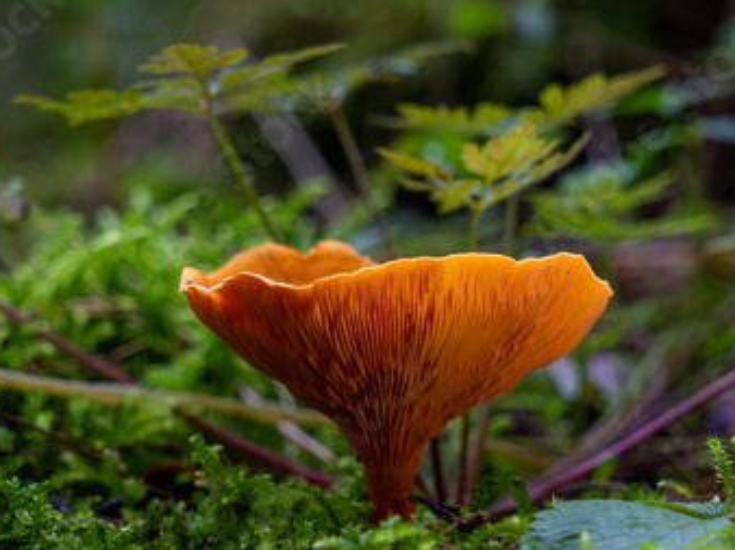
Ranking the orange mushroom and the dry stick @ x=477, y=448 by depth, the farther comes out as the dry stick.
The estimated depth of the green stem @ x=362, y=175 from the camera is 16.1 cm.
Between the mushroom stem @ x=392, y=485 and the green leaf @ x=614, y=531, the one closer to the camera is the green leaf.
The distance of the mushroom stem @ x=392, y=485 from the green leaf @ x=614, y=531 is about 3.0 cm.
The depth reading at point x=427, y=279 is 10.5 cm.
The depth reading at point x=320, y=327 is 10.9 cm.
